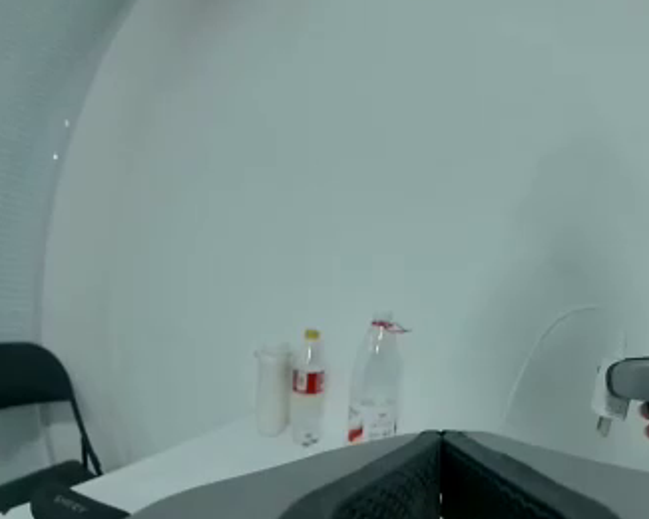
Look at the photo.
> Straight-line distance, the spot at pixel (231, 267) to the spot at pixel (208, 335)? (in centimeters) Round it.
My estimate is 19 centimeters.
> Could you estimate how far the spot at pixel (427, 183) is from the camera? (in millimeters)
Close to 583 millimeters.
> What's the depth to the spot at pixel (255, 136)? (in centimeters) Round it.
It's roughly 84 centimeters from the lens.
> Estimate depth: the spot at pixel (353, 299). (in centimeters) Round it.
That's 63 centimeters.
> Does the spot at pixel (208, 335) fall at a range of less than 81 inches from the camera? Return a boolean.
true
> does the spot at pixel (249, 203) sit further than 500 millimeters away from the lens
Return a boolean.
true
